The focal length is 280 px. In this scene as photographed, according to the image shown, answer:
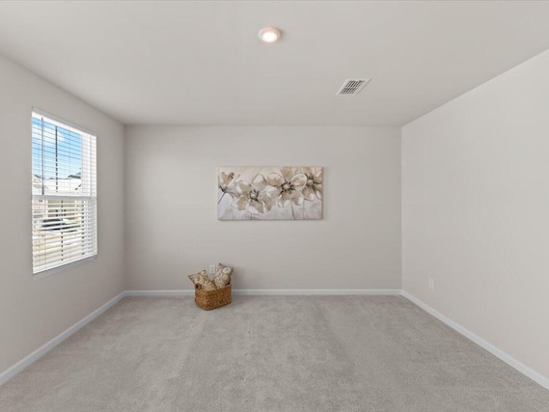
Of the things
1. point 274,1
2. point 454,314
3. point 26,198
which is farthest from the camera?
point 454,314

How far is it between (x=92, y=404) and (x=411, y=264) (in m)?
3.79

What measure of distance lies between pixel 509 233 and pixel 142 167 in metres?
4.22

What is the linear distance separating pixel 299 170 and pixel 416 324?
236cm

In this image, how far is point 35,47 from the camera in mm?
1889

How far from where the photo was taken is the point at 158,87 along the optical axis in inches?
101

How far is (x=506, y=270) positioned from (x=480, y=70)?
5.57 feet

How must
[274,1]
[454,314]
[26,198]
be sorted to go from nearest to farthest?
[274,1] → [26,198] → [454,314]

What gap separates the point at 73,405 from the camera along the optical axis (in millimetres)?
1792

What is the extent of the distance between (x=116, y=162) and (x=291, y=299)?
305cm

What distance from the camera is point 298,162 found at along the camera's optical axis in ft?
13.3

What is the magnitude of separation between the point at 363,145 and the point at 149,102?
2.91m

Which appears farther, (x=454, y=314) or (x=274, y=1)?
(x=454, y=314)

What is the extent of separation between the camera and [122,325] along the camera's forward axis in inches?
117

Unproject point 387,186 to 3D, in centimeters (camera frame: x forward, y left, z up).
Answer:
(414, -164, 28)

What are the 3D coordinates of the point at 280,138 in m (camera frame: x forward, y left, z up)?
(4.02, -0.08, 0.98)

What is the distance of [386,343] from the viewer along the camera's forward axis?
2708 millimetres

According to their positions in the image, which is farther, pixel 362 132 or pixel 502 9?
pixel 362 132

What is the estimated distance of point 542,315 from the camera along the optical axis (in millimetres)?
2162

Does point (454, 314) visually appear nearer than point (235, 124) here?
Yes

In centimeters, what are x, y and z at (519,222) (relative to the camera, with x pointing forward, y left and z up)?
(234, -198, -13)

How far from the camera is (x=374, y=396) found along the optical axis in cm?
198

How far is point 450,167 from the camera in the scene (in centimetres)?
311
